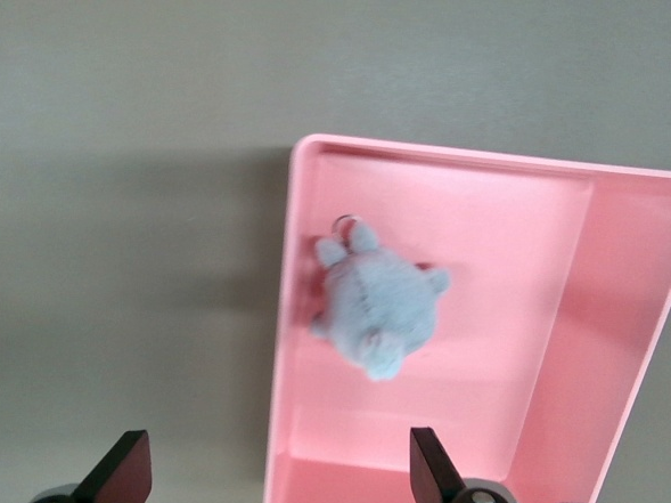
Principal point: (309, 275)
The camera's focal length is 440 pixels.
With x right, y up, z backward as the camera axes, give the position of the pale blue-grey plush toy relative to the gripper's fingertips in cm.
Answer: [6.0, 3.1, -14.8]
